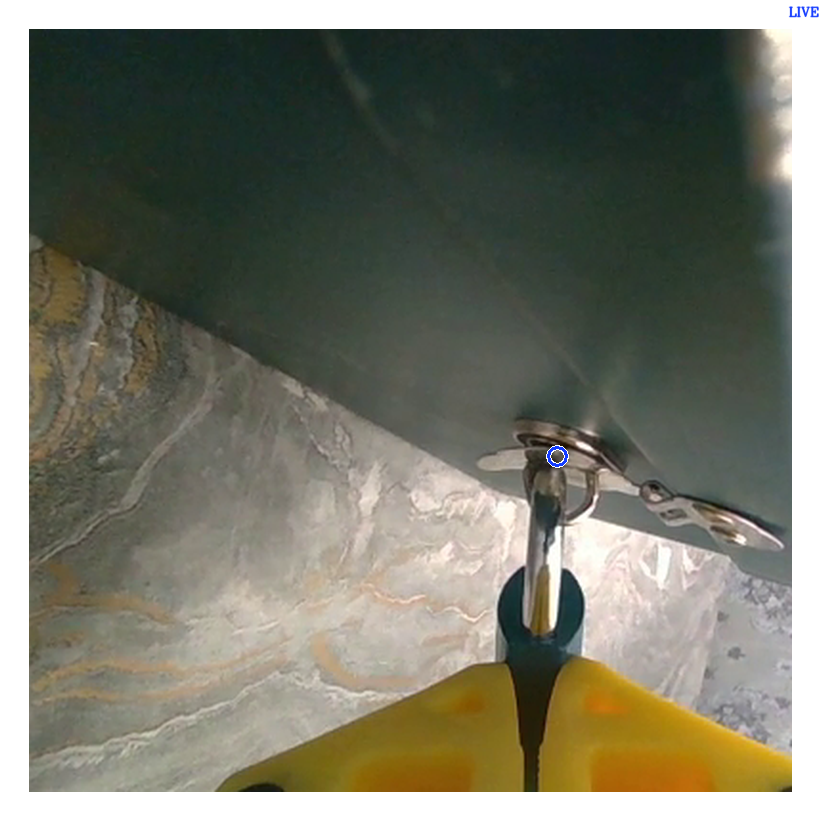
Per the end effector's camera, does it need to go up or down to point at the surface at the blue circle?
up
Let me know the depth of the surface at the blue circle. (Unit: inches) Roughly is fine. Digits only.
4
